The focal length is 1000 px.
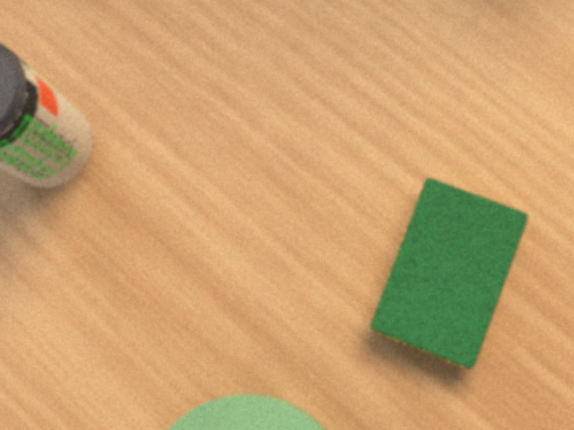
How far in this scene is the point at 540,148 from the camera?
574 mm

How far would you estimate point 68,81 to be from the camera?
1.959ft

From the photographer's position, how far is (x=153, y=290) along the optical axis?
1.892 ft

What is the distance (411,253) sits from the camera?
54.4 centimetres

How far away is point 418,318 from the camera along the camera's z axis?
53.9cm

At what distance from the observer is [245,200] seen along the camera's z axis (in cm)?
58.1

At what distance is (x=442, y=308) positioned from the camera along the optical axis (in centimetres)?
53.9
